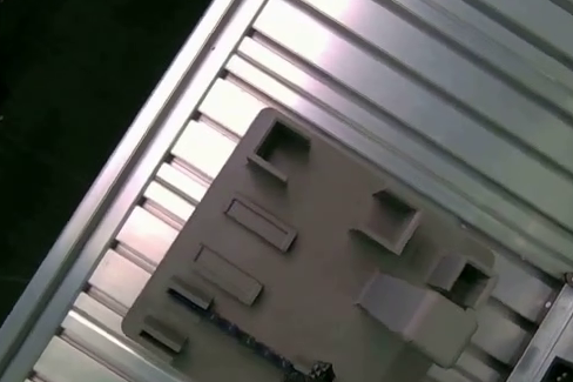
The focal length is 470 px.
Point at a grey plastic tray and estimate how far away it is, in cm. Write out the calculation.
Position in the image: (305, 261)
Edge pixels: (194, 214), (427, 368)
Size in pixels = √((427 − 194)² + (368 − 214)²) = 279 px
Physical size ≈ 21.6 cm
Distance from the camera = focal length × physical size ÷ size in pixels = 470 × 21.6 ÷ 279 = 36.4 cm
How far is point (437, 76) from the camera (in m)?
0.370
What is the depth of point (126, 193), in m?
0.364
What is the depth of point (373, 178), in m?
0.358
